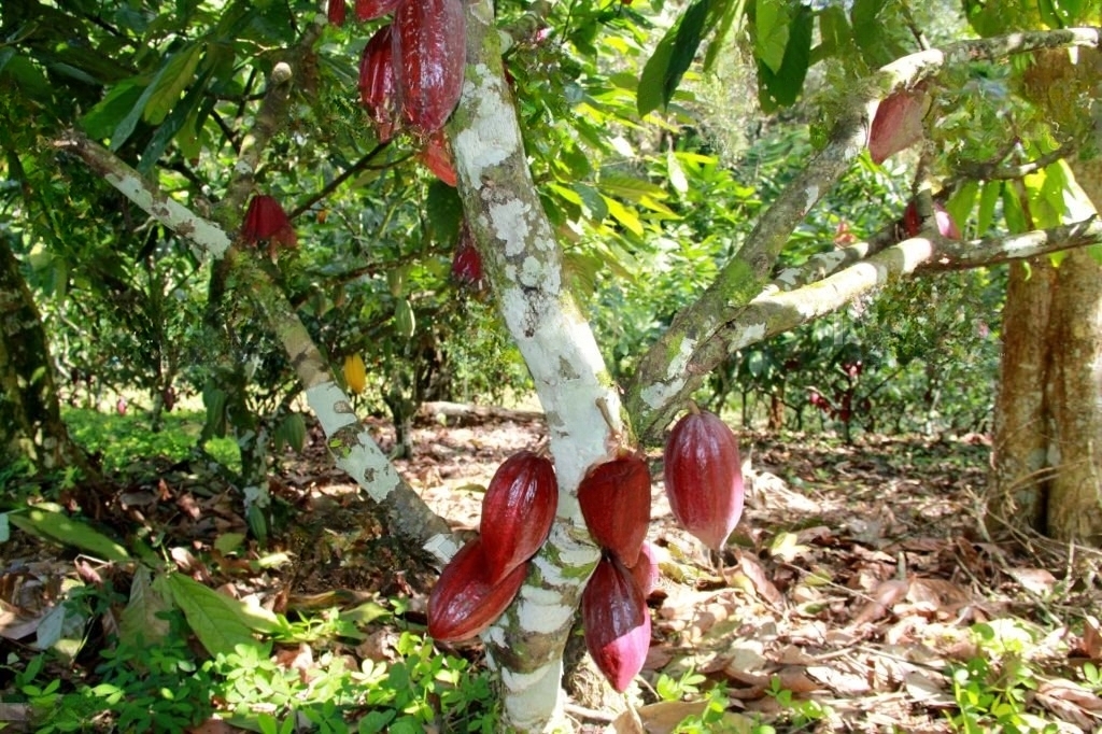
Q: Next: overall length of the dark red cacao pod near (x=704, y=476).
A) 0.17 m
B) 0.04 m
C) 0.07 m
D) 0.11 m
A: A
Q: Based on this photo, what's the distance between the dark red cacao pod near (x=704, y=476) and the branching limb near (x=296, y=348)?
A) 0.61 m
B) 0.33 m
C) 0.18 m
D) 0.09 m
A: A
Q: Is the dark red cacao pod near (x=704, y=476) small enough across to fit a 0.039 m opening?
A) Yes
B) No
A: B
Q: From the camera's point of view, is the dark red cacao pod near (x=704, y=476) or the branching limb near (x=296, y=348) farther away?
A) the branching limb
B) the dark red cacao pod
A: A
